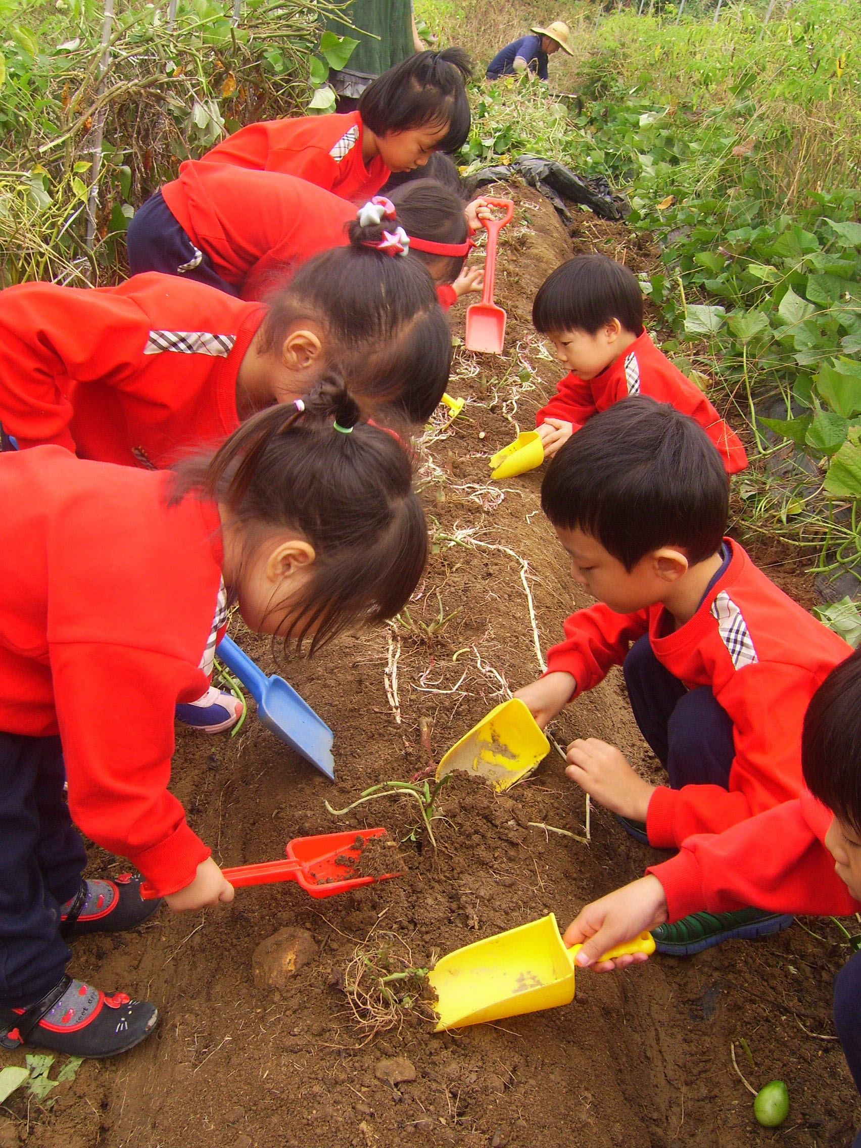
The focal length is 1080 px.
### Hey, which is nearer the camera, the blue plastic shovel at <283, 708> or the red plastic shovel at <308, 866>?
The red plastic shovel.

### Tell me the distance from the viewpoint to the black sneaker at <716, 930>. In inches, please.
Approximately 46.9in.

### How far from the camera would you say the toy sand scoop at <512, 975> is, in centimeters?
Approximately 106.2cm.

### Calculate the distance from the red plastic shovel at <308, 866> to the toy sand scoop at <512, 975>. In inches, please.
Approximately 9.4in.

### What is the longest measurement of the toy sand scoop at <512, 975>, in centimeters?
Approximately 21.9cm.

